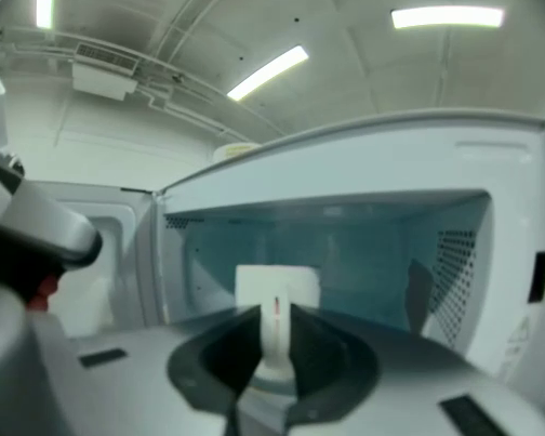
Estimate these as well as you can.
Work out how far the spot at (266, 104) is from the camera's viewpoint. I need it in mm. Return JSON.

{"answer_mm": 3410}

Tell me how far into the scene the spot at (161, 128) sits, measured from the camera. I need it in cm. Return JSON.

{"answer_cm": 253.6}

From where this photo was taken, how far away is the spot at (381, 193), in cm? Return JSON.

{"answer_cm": 6.3}

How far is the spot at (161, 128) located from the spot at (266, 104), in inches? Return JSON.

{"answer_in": 91.9}

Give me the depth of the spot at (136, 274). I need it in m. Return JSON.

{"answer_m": 0.161}

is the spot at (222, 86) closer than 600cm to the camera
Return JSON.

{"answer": true}

